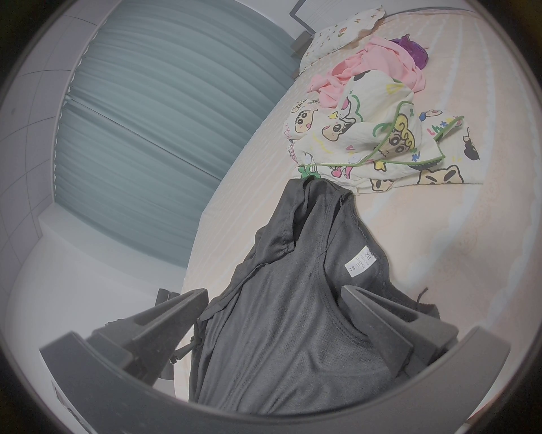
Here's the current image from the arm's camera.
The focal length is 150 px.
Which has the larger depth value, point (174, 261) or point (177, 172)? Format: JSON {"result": "point (174, 261)"}
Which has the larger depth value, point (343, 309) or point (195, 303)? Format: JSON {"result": "point (343, 309)"}
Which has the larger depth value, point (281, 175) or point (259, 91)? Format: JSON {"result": "point (259, 91)"}
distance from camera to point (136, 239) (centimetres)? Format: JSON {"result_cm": 164.5}
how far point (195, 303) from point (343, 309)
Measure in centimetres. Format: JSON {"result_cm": 12.8}
